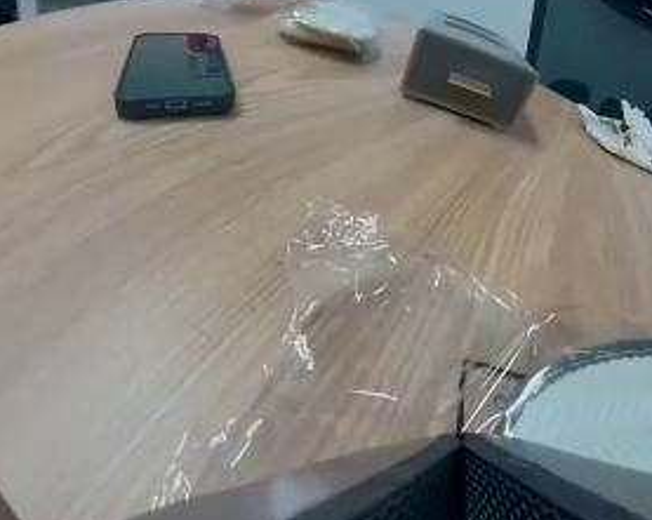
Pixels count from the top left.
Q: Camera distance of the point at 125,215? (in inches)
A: 6 inches.
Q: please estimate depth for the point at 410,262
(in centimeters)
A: 16 centimeters.
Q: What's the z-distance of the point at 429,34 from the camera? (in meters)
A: 0.28 meters.
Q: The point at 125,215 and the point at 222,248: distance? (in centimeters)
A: 5 centimeters.
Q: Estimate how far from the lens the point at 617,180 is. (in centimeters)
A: 30 centimeters.
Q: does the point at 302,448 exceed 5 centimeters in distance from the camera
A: Yes.
